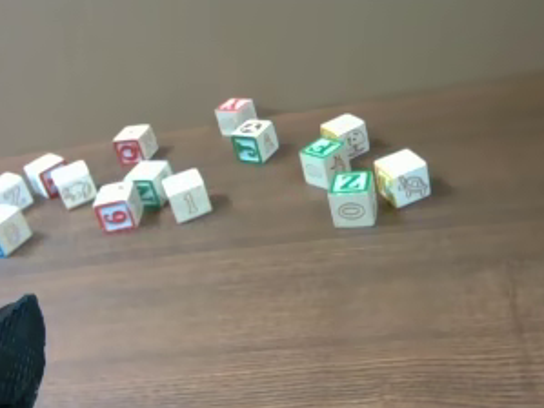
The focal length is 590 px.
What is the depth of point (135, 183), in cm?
50.2
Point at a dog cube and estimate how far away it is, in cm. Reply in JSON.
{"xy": [0, 230], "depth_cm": 48.3}
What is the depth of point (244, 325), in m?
0.366
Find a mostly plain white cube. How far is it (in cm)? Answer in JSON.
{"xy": [186, 192], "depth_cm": 47.7}
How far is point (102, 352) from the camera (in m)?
0.366
